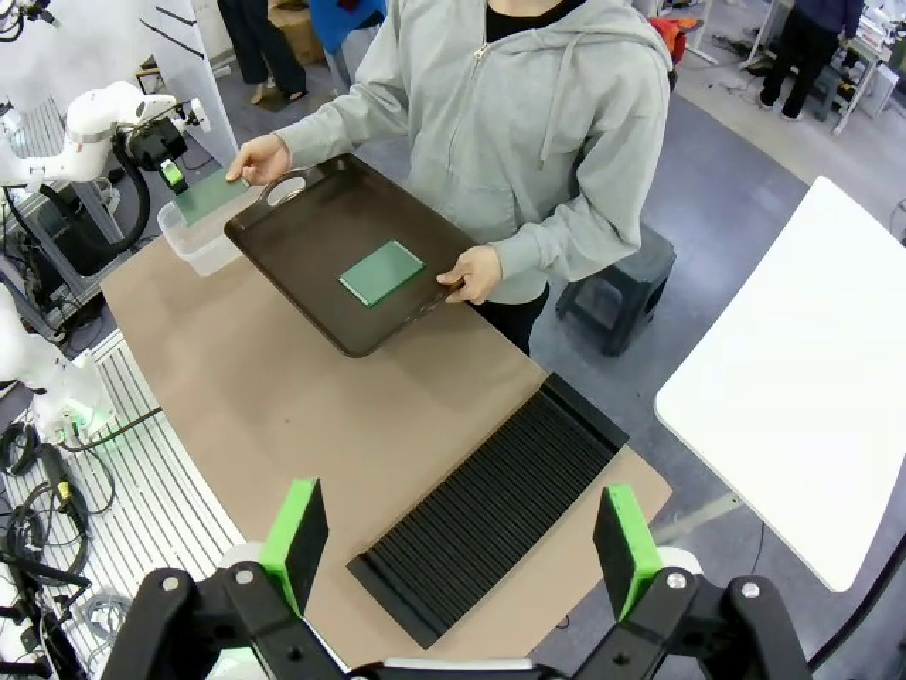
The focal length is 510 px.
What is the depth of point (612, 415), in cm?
186.6
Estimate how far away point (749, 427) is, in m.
0.888
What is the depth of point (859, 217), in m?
1.213
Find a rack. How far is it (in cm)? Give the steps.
Position in the image: (489, 505)
Edges: (456, 469), (529, 548)
Size in pixels = sqrt((529 - 456)^2 + (548 - 469)^2) = 108 px
Actual size ≈ 17.6 cm
Distance from the camera = focal length * actual size / size in pixels = 510 * 17.6 / 108 = 83.1 cm
